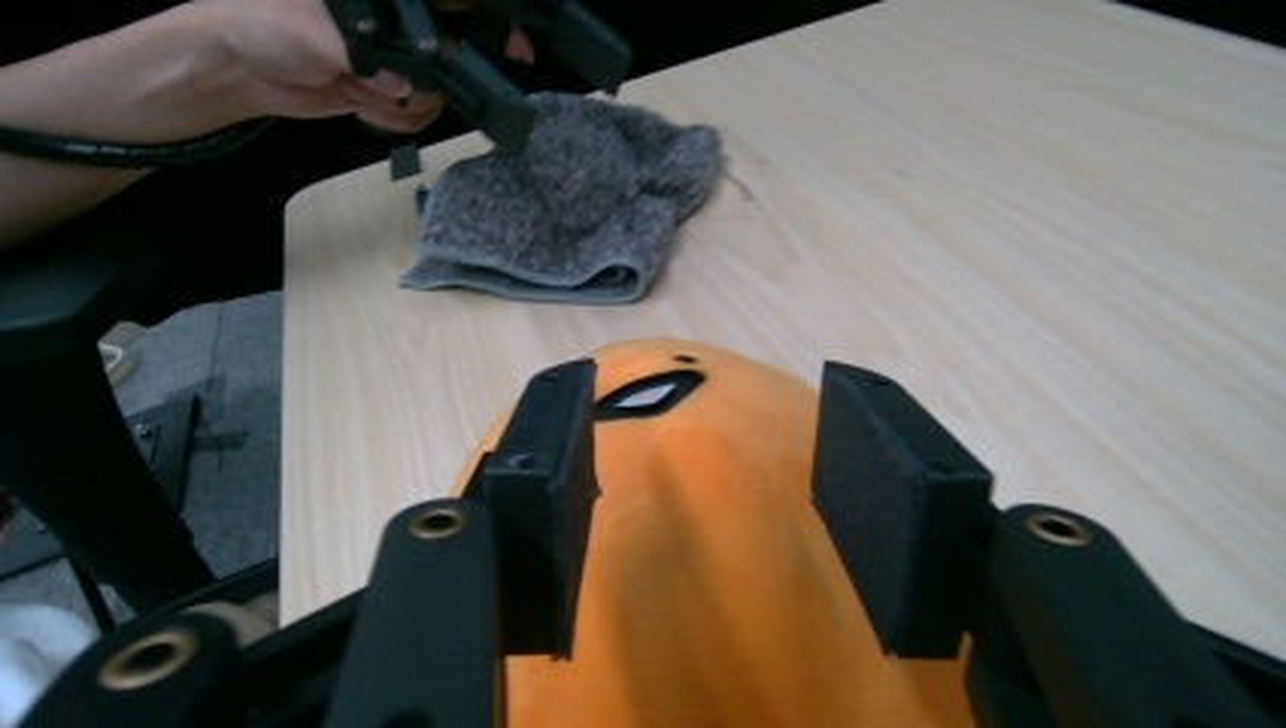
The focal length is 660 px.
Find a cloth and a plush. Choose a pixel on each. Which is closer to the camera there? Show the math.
Cloth: pixel (550, 219), depth ≈ 33.3 cm
Plush: pixel (726, 638), depth ≈ 10.9 cm
Depths: 10.9 < 33.3
Answer: plush
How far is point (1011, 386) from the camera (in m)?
0.255
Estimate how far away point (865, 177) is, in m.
0.369
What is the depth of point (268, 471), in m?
1.185
